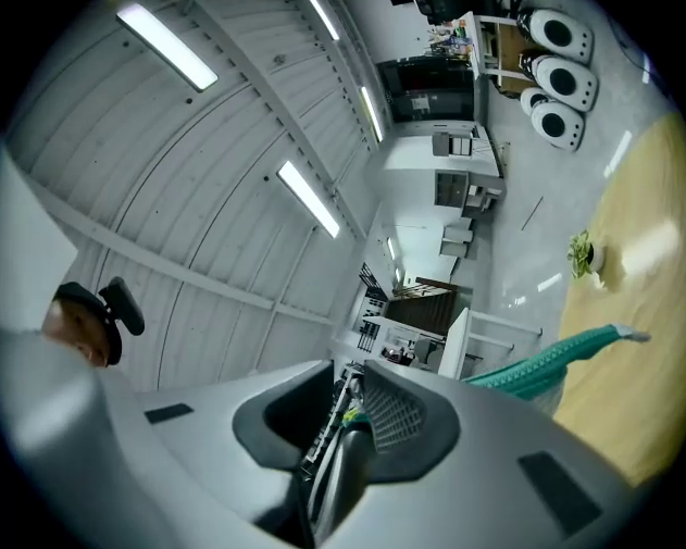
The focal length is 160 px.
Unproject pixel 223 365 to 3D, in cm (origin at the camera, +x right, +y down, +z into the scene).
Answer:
(-147.4, 110.9, 159.2)

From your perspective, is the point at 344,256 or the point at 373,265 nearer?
the point at 344,256

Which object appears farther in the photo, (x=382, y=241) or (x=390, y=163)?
(x=382, y=241)

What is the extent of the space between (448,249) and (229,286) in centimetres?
484.0

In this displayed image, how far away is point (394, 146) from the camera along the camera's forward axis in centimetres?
329.4

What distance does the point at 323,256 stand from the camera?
2.903 m

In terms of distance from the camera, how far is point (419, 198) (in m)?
3.372

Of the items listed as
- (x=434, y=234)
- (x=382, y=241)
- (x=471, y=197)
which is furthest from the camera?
(x=382, y=241)

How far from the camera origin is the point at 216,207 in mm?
1311

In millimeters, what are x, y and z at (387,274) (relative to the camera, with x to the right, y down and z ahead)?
(1495, -2, 5374)

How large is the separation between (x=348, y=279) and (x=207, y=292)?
102.79 inches

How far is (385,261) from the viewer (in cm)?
513.6

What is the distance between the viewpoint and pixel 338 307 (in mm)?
3388

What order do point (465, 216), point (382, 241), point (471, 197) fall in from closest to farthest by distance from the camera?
point (471, 197)
point (465, 216)
point (382, 241)

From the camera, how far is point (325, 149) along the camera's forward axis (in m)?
2.319

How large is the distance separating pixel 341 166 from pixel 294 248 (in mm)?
1836

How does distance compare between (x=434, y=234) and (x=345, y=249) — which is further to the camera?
(x=434, y=234)

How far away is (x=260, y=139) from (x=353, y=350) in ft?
11.726

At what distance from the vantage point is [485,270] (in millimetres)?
2553

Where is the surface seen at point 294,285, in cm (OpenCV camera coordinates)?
(-74.6, 16.4, 243.7)

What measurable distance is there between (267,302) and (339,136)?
3.052 meters

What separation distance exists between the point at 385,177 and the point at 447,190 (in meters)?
1.344

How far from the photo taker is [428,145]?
287.6cm
